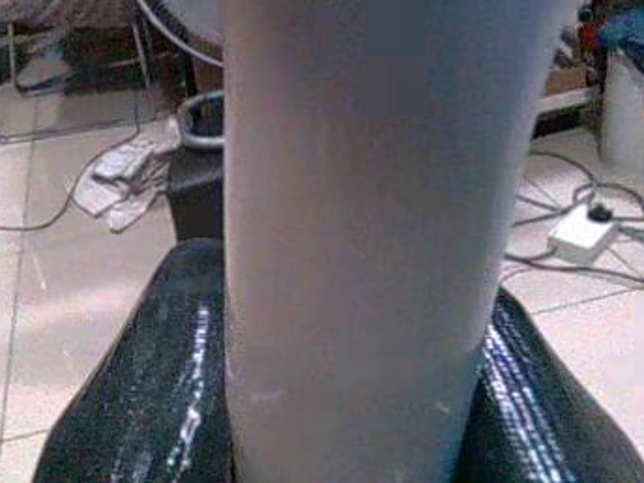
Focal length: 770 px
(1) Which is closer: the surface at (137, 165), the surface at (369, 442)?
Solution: The surface at (369, 442)
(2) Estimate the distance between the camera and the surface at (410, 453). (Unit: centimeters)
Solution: 6.1cm
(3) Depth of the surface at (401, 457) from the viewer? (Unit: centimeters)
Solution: 6.1cm
